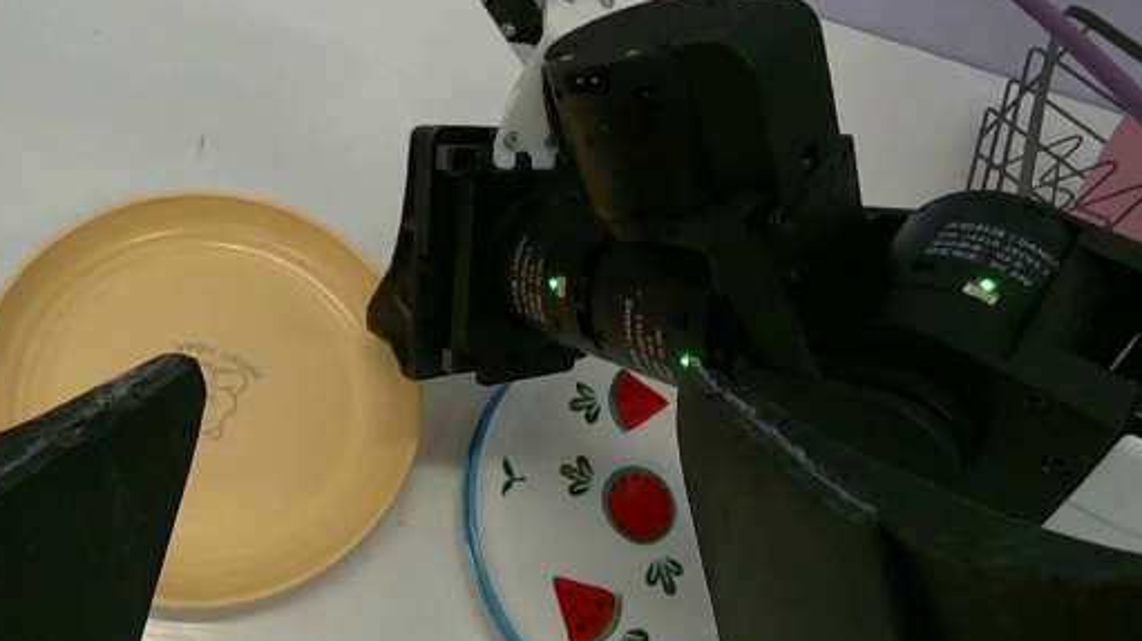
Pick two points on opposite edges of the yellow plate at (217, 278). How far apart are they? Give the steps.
Physical span ≈ 20.0 cm
Edge pixels: (54, 241), (367, 531)
Span in the image = √((367 - 54)² + (531 - 241)²) = 427 px
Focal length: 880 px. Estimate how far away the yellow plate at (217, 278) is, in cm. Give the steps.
Depth = focal length × physical span / span in the image = 880 × 20.0 / 427 = 41.2 cm
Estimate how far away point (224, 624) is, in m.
0.373
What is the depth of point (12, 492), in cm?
9.0
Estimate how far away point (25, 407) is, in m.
0.383
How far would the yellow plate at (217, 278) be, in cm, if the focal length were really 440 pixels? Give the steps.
Depth = focal length × physical span / span in the image = 440 × 20.0 / 427 = 20.6 cm
